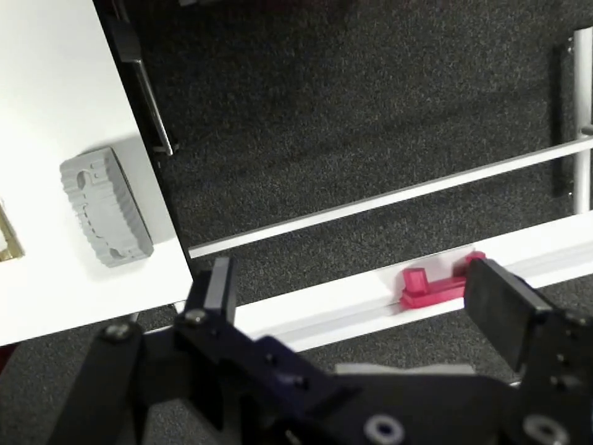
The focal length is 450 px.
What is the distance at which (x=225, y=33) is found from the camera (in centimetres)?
125.8

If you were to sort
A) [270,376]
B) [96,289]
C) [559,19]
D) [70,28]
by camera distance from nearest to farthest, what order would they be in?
[270,376], [70,28], [96,289], [559,19]

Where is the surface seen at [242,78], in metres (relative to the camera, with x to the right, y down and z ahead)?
(-0.159, -0.419, 1.309)

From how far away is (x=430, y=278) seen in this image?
0.75 meters

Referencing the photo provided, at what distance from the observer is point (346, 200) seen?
1491 mm

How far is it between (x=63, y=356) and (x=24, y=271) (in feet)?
3.91

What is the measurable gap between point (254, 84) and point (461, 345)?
4.072 ft

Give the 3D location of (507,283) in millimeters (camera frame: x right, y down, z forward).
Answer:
(65, 19, 143)

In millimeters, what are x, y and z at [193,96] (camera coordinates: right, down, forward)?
(-305, -370, 1313)

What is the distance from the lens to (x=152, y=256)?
1.880 feet

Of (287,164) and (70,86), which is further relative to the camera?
(287,164)

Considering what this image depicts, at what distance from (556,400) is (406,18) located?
4.524 ft

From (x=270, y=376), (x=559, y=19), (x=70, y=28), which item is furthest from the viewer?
(x=559, y=19)

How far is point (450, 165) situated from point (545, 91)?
0.35m

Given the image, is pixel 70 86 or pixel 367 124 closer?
pixel 70 86

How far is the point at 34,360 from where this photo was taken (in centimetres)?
155.7

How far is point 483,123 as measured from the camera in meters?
1.44

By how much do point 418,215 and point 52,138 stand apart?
49.22 inches

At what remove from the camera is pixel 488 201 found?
5.099 ft

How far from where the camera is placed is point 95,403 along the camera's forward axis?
8.4cm

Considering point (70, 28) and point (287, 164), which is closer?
point (70, 28)

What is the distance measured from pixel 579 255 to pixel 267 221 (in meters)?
0.92

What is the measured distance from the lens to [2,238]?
0.53m
